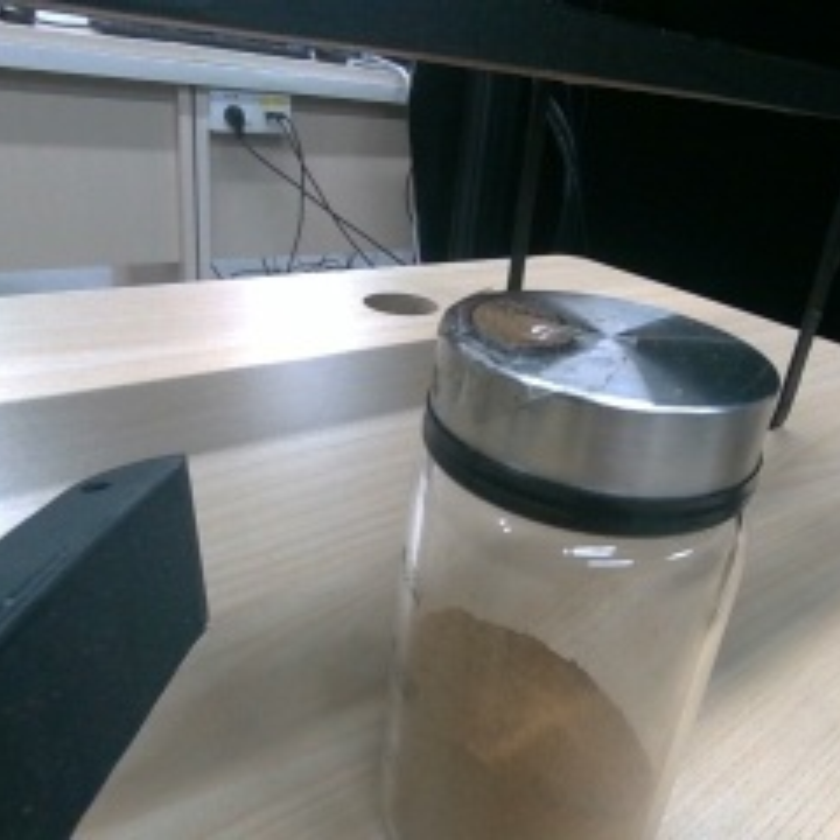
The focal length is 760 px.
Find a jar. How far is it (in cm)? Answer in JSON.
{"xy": [600, 400], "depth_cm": 12.0}
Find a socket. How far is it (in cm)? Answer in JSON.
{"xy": [257, 103], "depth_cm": 156.4}
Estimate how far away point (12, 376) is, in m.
0.384
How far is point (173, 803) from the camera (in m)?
0.179
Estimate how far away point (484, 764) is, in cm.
14.8
